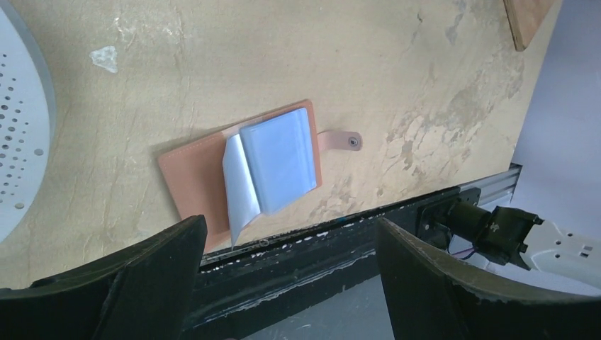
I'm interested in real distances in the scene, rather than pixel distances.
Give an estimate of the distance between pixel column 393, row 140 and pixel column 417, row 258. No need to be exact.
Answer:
Just about 344 millimeters.
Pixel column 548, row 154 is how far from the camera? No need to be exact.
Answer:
Somewhere near 670 millimeters.
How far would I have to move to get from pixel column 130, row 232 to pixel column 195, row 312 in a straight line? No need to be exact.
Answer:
My estimate is 116 millimeters.
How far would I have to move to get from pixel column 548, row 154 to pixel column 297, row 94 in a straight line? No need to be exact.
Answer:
Estimated: 659 millimeters.
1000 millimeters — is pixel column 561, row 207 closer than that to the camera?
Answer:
Yes
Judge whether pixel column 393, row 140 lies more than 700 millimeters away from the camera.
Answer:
No
